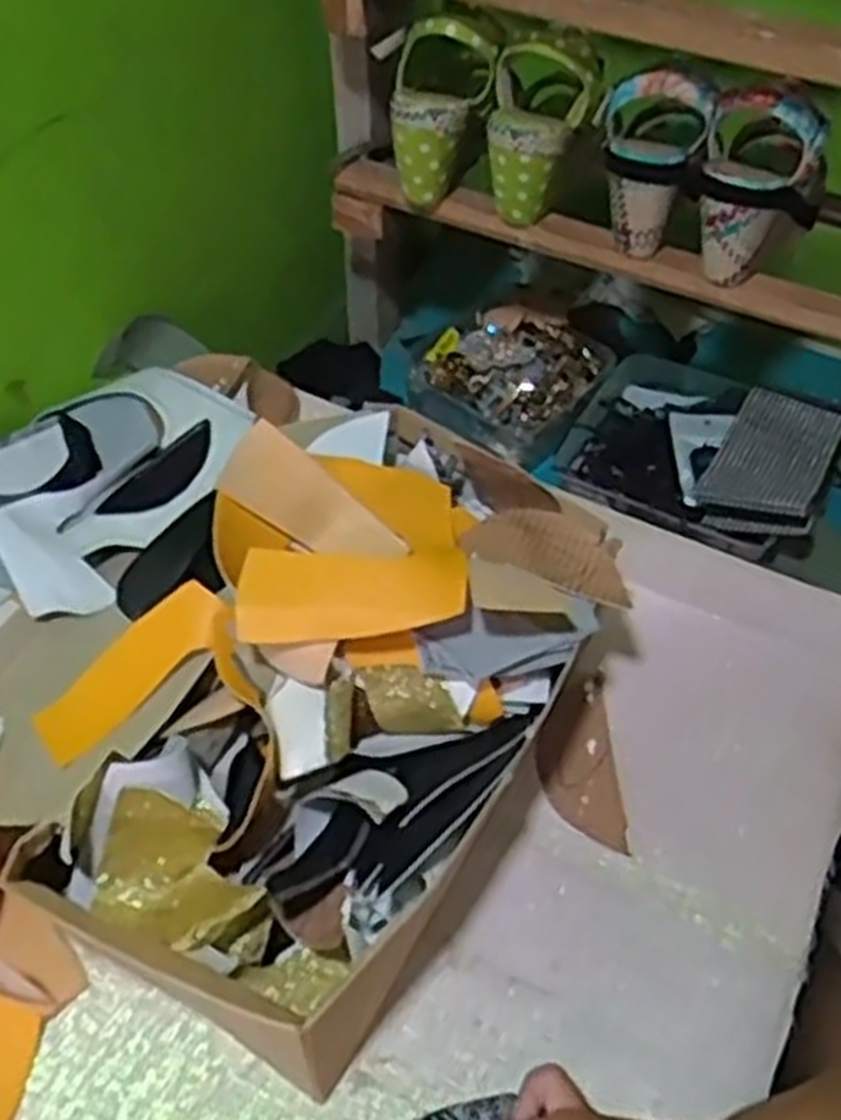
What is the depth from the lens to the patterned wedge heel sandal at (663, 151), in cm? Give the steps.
Edge pixels: (692, 74), (621, 251)
Physical span across the line of sight ≈ 14.3 cm
Span in the image = √((692 − 621)² + (251 − 74)²) = 191 px
Focal length ≈ 1060 px
Depth = focal length × physical span ÷ span in the image = 1060 × 14.3 ÷ 191 = 79.4 cm
